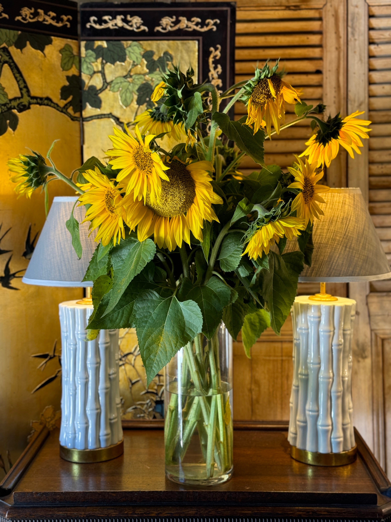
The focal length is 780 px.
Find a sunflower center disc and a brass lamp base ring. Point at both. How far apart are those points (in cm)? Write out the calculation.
Sunflower center disc: at (174, 192), depth ≈ 123.3 cm
Brass lamp base ring: at (323, 457), depth ≈ 156.2 cm
Difference in the image plane ≈ 57.8 cm
Depth difference = 156.2 - 123.3 = 32.9 cm
Straight-line distance = √(difference in the image plane² + depth difference²) = √(57.8² + 32.9²) = 66.5 cm
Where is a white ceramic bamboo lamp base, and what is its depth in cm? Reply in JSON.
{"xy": [322, 381], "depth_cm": 155.5}
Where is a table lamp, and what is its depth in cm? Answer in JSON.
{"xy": [78, 353], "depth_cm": 158.4}
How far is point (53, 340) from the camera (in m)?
1.97
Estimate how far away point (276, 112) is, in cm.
122.9
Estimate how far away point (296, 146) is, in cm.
208.1
